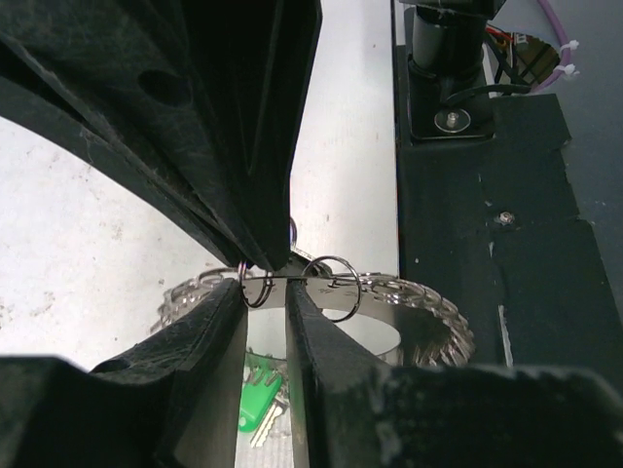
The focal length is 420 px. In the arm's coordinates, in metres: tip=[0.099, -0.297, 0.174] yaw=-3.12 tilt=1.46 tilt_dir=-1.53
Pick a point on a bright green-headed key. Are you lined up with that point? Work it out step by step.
Bright green-headed key: at (257, 392)
Where the gripper would land if lowered straight down: (262, 286)
Gap right in the picture ≈ -0.042 m
Gap up in the picture ≈ 0.002 m
Picture right, in the arm's axes = (cos(yaw), sin(yaw)) = (cos(-3.12), sin(-3.12)) = (-1.000, -0.022)
Picture up, in the arm's axes = (-sin(yaw), cos(yaw)) = (0.022, -1.000)
Move = gap right × picture right + gap up × picture up = -0.042 × (-1.000, -0.022) + 0.002 × (0.022, -1.000) = (0.042, -0.001) m
New position = tip + move = (0.099, -0.297) + (0.042, -0.001) = (0.141, -0.298) m
Distance to move = √(0.042² + (-0.001)²) = 0.042 m
Lined up (within 0.02 m)? 0.042 ≥ 0.02, so no
